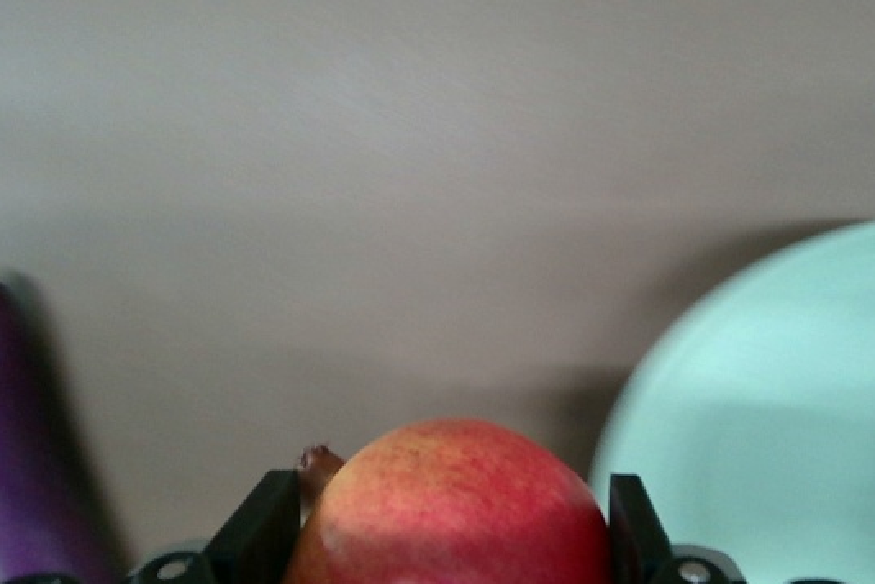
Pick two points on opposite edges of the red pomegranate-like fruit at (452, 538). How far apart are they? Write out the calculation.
True span: about 6.6 cm
Edge pixels: (300, 538), (607, 538)
Span in pixels = 607 - 300 = 307 px
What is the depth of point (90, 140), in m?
0.27
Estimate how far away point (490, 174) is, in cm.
24.6
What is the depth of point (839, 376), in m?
0.23
